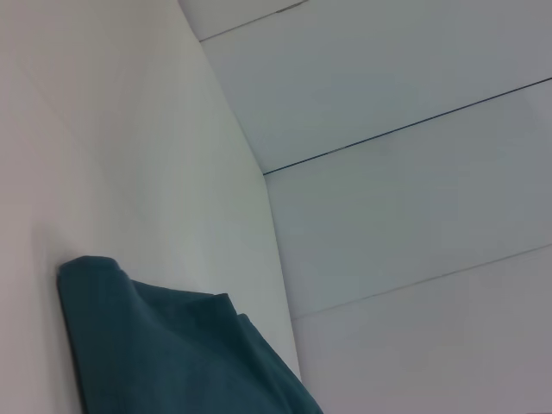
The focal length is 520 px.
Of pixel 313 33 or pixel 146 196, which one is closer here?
pixel 146 196

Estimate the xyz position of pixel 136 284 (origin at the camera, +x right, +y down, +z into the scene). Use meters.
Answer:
(-0.098, 0.054, 0.387)

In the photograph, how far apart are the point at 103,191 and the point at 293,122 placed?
0.772m

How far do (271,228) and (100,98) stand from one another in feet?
2.317

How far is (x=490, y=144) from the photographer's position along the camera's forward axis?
3.597 ft

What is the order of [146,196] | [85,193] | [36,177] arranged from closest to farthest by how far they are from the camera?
[36,177] < [85,193] < [146,196]

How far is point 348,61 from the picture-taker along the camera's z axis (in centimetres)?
101.4

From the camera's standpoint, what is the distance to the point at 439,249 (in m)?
1.007

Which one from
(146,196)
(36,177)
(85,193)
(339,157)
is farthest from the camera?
(339,157)

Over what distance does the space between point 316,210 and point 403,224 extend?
0.615 feet

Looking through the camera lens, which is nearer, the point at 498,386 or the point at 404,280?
the point at 498,386

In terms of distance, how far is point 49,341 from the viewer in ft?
0.889

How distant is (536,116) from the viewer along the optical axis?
1103mm

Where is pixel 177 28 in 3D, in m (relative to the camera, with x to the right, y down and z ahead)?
(-0.142, -0.280, 0.808)

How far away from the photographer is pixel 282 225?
1.150 m

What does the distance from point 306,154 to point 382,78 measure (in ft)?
0.795

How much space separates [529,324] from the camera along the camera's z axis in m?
0.890

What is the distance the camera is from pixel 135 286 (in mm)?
383

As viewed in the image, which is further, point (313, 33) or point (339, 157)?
point (339, 157)

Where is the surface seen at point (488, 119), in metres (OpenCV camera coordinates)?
(0.465, -0.195, 1.129)

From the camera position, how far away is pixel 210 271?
1.935 feet

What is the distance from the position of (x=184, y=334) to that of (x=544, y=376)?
0.696 metres

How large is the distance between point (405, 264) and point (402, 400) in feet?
0.829
